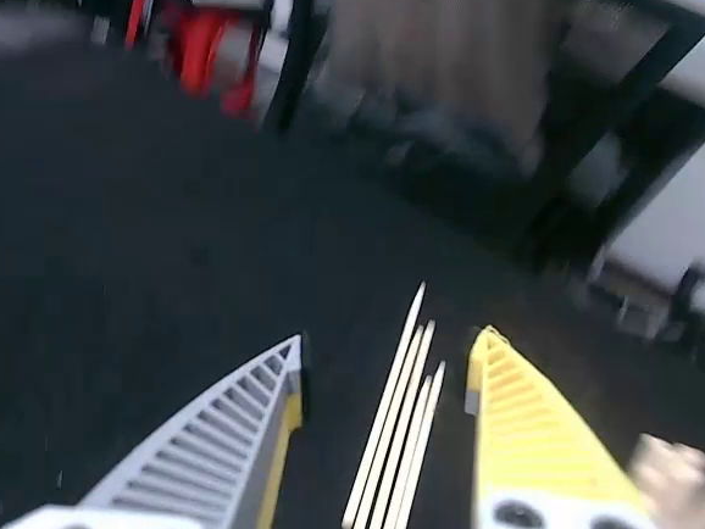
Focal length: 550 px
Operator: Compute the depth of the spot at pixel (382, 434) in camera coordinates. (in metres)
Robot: 0.332
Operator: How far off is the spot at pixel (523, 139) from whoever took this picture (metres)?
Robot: 0.711
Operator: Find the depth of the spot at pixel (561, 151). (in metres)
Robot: 0.698
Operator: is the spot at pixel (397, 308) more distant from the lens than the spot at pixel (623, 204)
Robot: Nope
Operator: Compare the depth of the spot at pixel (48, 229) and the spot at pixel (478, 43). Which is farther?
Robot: spot at pixel (478, 43)
